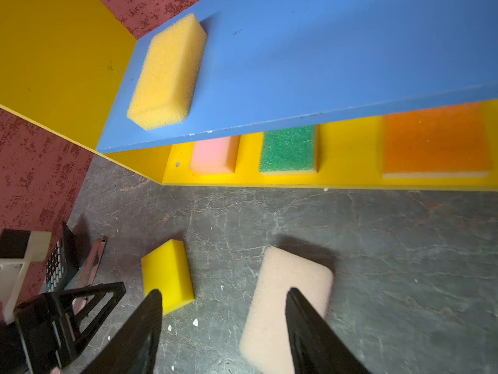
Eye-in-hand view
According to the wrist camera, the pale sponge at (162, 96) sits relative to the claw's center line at 2.6 inches up.
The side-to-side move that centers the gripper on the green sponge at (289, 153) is 3.5 inches right.
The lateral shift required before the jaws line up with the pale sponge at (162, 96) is 2.0 inches left.
